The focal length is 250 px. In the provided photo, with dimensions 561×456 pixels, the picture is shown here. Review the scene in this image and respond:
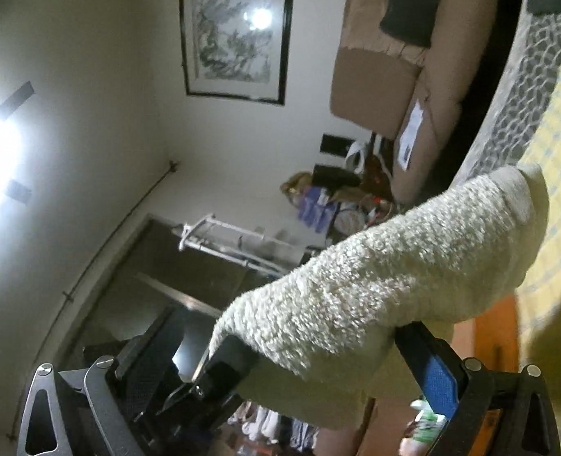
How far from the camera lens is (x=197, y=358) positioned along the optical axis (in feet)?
5.169

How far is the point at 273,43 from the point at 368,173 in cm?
120.0

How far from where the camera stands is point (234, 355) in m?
0.114

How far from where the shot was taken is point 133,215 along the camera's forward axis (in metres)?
2.306

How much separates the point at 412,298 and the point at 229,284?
1967mm

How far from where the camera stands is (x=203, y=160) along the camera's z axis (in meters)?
2.519

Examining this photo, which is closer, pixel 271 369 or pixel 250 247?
pixel 271 369

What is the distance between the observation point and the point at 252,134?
2.116 meters

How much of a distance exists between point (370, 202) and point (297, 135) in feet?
2.690

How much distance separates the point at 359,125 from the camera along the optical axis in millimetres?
1680

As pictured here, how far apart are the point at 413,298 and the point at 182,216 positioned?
2.437 metres

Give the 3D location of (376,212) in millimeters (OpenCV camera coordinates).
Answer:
(589, -97, 1466)

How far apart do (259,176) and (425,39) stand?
188.2 centimetres

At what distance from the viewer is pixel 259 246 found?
204.8 centimetres

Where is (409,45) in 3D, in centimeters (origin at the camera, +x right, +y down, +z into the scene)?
(62.9, -91.6, 89.1)

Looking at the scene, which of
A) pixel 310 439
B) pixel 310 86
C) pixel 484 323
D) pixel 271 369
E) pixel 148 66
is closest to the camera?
pixel 271 369

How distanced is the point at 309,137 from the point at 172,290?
5.495ft

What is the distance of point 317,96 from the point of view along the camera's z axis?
1671 millimetres

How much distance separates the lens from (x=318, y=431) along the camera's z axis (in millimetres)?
780

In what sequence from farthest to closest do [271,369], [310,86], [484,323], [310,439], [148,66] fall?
1. [148,66]
2. [310,86]
3. [310,439]
4. [484,323]
5. [271,369]

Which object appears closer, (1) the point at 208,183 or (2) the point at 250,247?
(2) the point at 250,247

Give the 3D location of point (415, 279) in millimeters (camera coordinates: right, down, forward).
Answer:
(53, 20, 88)

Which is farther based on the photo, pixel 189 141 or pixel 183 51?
pixel 189 141
